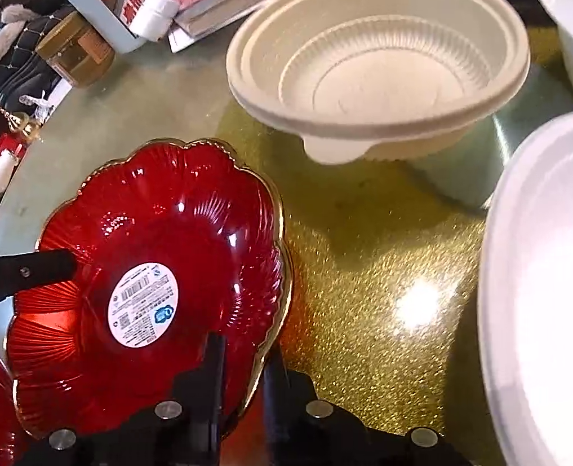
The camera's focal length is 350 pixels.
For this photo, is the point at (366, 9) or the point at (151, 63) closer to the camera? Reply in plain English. It looks like the point at (366, 9) is nearer.
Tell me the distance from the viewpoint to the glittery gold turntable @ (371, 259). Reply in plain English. It's roughly 14.6 centimeters from the lens.
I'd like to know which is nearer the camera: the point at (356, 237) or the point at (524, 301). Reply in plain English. That's the point at (524, 301).
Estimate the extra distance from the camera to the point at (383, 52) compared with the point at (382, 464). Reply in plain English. By about 12.4 centimeters.
